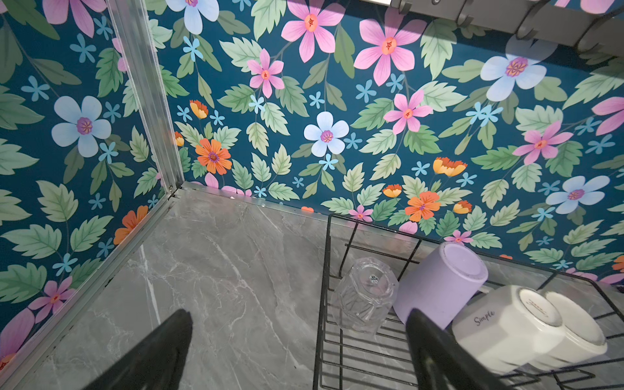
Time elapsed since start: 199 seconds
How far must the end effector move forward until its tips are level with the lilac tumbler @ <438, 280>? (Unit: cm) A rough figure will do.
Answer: Approx. 15 centimetres.
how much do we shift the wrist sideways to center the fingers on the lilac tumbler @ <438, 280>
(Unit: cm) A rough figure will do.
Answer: Right 18 centimetres.
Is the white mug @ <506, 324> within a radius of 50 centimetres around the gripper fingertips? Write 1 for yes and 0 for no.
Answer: 1
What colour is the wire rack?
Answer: Black
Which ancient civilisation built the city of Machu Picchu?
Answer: Machu Picchu was built by the Inca civilisation.
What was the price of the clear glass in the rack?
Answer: The photo cannot show that.
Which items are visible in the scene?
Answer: A wire rack, a clear glass, cups, and floral wallpaper
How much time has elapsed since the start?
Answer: The elapsed time is 199 seconds.
